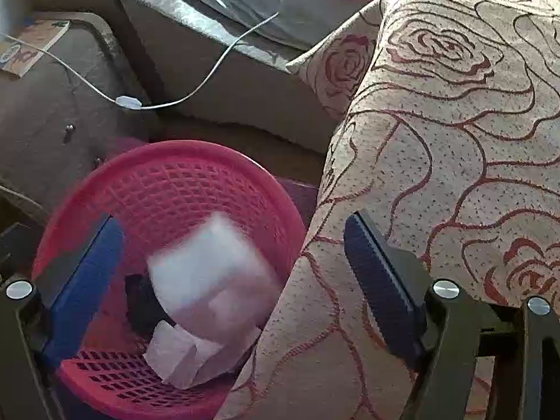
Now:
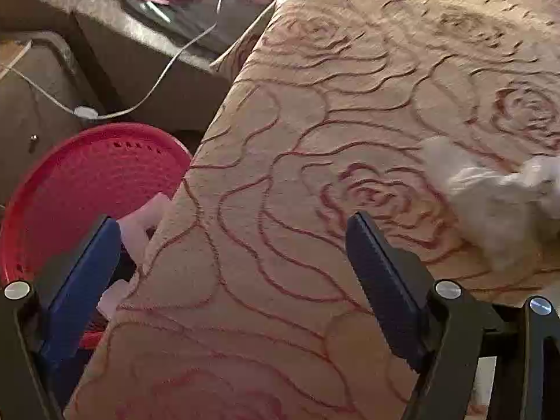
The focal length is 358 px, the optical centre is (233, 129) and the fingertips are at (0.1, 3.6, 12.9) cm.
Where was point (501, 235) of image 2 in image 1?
out of view
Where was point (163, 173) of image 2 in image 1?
[238, 201]
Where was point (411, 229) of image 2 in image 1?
out of view
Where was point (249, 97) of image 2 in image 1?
[391, 138]
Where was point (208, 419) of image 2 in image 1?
out of view
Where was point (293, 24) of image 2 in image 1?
[423, 36]
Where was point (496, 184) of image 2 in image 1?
out of view
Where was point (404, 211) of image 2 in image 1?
out of view
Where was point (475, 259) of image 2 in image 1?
out of view
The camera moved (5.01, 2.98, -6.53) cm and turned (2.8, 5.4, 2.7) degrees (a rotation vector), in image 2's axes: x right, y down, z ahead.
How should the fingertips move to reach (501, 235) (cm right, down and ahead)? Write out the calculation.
In image 1: out of view, so can't triangulate
Depth ≈ 13.0 cm
Right of the camera ≈ 12.9 cm
Down from the camera ≈ 5.1 cm
From the fingertips = (right, down, depth) - fingertips = (12.9, 5.1, 13.0) - (0.1, 3.6, 12.9) = (12.8, 1.5, 0.1) cm
Between the fingers? no
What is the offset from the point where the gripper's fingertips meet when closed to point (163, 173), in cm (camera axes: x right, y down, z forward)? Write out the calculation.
In image 1: (238, 201)
Lens distortion: small
With the camera's turn undone = (238, 201) rotated by (-2.8, -5.4, -2.7) degrees = (208, 220)
Parallax in y = 220 - 173 = 47 px
Pixels from centre = 220 - 129 = 91 px
Depth = (focal length * move down - pixels from centre * move ahead) / parallax = (358 * 2.98 - 91 * (-6.53)) / 47 = (1066.84 - (-594.23)) / 47 = 1661.07 / 47 = 35.3 cm
Right of the camera ≈ -7.1 cm
Down from the camera ≈ 4.5 cm
From the fingertips = (right, down, depth) - fingertips = (-7.1, 4.5, 35.3) - (0.1, 3.6, 12.9) = (-7.2, 0.9, 22.4) cm
Between the fingers? no
